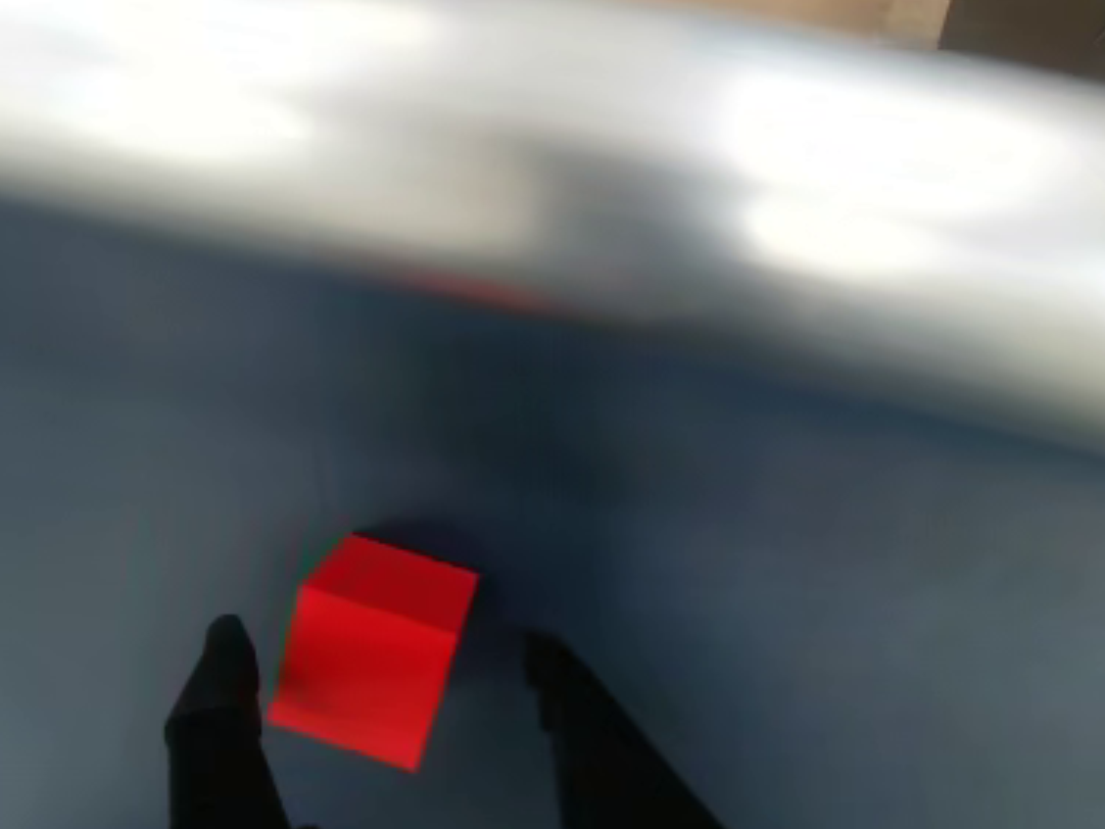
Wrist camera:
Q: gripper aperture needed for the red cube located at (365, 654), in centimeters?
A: Maybe 2.9 centimeters.
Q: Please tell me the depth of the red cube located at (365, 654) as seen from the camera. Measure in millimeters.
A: Somewhere near 126 millimeters.
